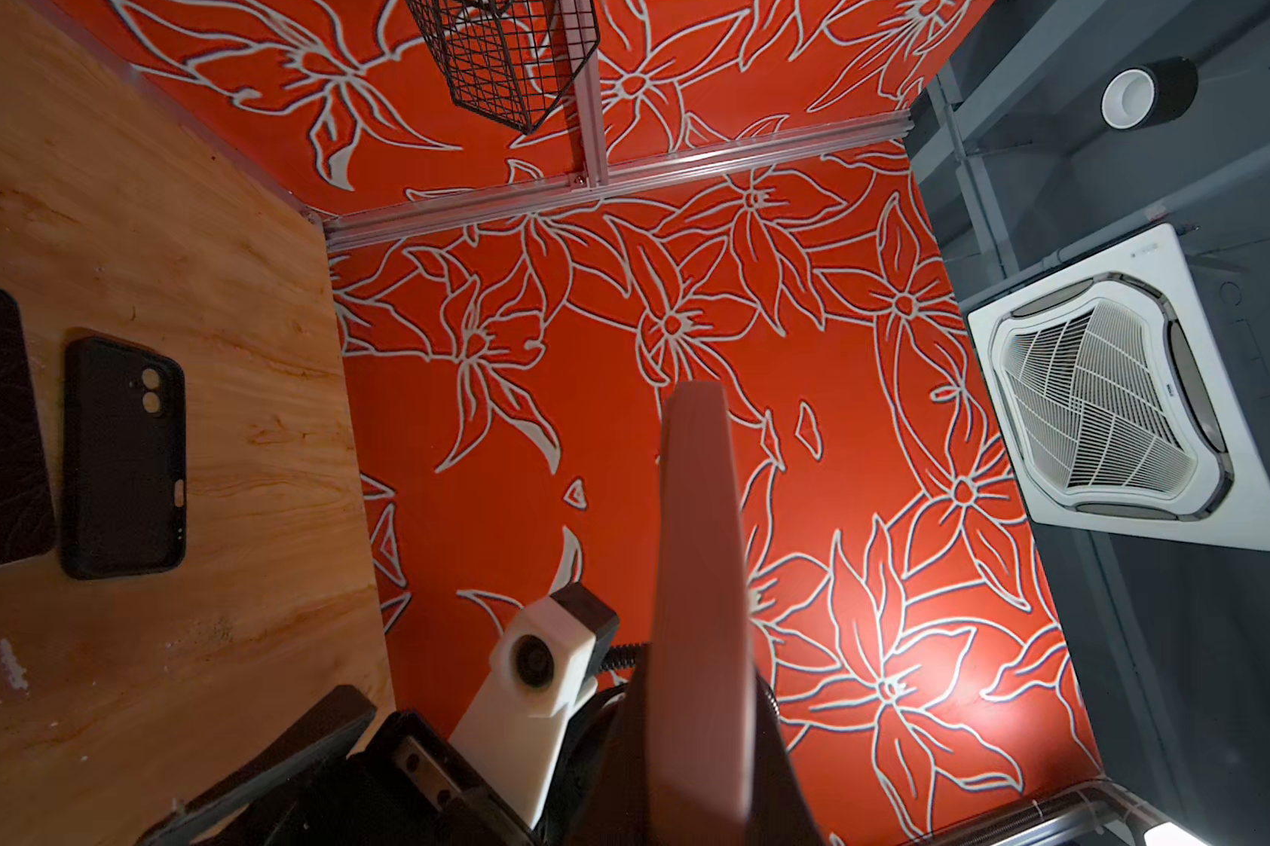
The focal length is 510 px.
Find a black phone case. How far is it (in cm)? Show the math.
Position in the image: (123, 459)
Edges: (123, 342), (123, 577)
Size in pixels = 577 - 342 = 235 px
Real size ~ 15.3 cm
Distance = focal length * real size / size in pixels = 510 * 15.3 / 235 = 33.2 cm
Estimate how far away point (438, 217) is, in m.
0.775
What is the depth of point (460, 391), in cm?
75.6
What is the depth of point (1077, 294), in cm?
183.3
